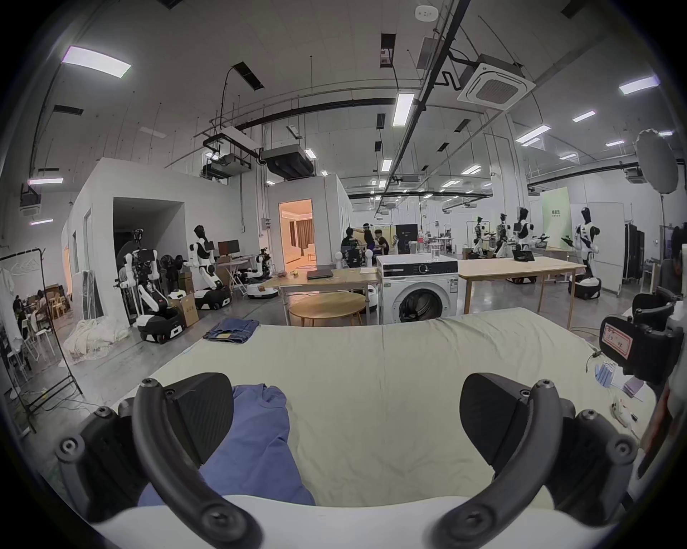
<question>Is the separation between the spot at pixel [218, 262] and the camera under 2.5 metres? (Y/N)</question>
<answer>N</answer>
<question>Can you estimate how far the spot at pixel [173, 244] is from the spot at pixel [461, 114] (metres)?</question>
<answer>9.40 metres</answer>
<question>Is it the case that the spot at pixel [516, 233] lies farther from the camera than the spot at pixel [173, 244]? (Y/N)</question>
<answer>N</answer>
<question>Give me the depth of the spot at pixel [286, 199]. In metres, please.</question>
<answer>6.24 metres</answer>
